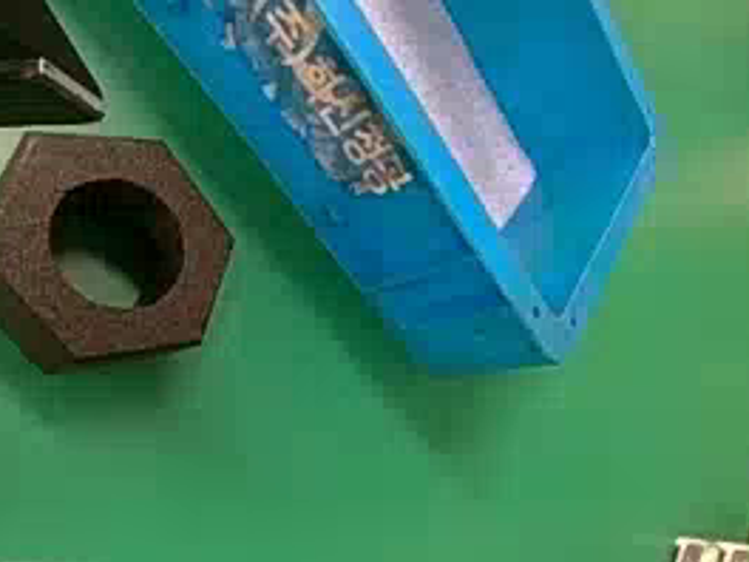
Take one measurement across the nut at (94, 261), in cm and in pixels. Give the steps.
Actual span ≈ 8.4 cm
Endpoints: (89, 361), (102, 140)
Span in the image = sqrt((102 - 89)^2 + (361 - 140)^2) = 221 px
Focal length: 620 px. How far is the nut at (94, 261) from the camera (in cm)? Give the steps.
Distance from the camera = focal length * actual span / span in the image = 620 * 8.4 / 221 = 23.6 cm
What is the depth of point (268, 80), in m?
0.298
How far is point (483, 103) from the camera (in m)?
0.457
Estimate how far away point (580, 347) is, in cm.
52.5
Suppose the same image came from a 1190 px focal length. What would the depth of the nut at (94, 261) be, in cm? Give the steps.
Distance from the camera = focal length * actual span / span in the image = 1190 * 8.4 / 221 = 45.2 cm
